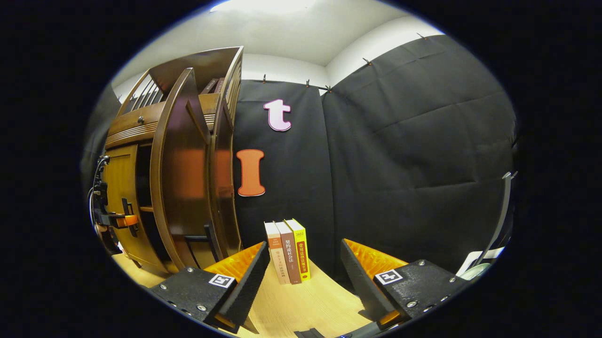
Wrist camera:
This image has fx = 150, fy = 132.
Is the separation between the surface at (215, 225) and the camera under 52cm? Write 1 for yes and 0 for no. 1
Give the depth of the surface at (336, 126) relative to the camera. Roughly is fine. 109cm
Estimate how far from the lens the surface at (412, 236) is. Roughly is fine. 53cm
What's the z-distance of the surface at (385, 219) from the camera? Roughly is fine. 70cm
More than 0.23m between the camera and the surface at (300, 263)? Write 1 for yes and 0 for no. 1
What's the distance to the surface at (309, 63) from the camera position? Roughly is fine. 202cm
